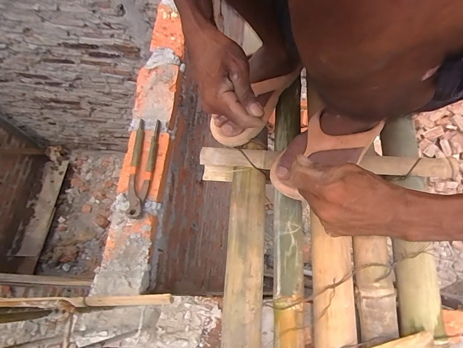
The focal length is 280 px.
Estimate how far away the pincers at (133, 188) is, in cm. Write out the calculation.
Edges: (156, 122), (140, 217)
Physical span ~ 19.7 cm
Span in pixels = sqrt((156 - 140)**2 + (217 - 122)**2) = 96 px
Depth = focal length * physical span / span in pixels = 280 * 19.7 / 96 = 57.5 cm
